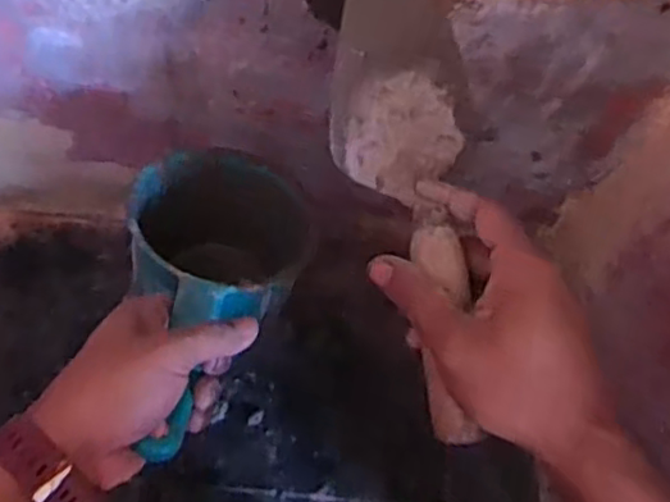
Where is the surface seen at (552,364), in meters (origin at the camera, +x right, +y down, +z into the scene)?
(0.101, 0.051, 0.375)

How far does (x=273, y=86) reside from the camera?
24.91 inches

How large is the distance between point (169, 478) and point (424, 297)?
0.52m

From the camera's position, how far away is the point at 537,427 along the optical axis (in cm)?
38.0

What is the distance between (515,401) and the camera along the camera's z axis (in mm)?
383

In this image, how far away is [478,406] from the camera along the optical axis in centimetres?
39.3

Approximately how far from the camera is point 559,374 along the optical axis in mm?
374

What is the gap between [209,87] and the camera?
24.81 inches

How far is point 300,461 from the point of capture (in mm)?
857

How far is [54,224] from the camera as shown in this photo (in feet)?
2.92

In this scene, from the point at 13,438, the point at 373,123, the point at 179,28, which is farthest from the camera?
the point at 179,28

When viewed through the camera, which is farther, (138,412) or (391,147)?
(391,147)

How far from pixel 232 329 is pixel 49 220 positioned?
54.6 cm

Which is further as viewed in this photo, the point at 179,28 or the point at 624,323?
the point at 624,323

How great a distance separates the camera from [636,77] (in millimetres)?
605

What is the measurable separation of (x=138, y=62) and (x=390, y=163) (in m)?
0.26

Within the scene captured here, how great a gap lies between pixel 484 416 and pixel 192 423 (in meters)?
0.16

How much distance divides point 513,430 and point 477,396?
0.02m

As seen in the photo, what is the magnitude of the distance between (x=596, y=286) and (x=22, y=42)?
1.937 ft

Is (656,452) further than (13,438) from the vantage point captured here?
Yes

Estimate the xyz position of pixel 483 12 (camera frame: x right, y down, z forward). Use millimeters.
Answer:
(105, -171, 529)

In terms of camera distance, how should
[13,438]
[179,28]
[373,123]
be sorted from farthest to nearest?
1. [179,28]
2. [373,123]
3. [13,438]

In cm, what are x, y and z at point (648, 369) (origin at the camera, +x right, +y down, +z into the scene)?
(26.3, 9.6, 68.8)
